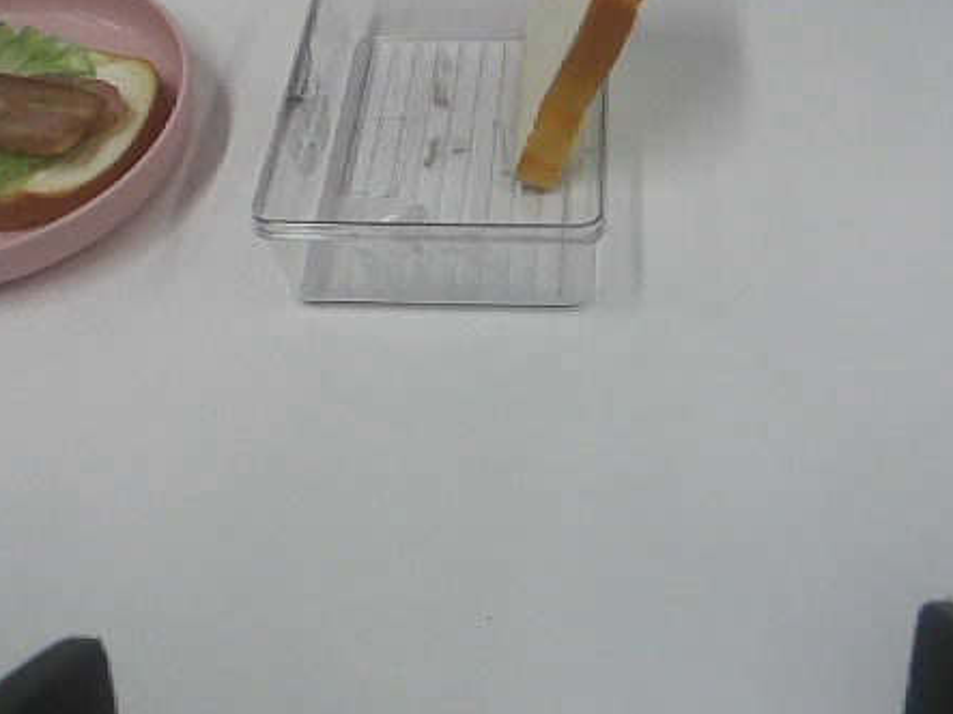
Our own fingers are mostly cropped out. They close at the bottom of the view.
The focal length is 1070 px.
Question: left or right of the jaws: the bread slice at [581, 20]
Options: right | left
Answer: right

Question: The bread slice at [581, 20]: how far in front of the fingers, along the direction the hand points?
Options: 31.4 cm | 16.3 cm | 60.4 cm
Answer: 31.4 cm

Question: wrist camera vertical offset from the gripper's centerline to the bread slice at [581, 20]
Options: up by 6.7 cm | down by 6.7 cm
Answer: up by 6.7 cm

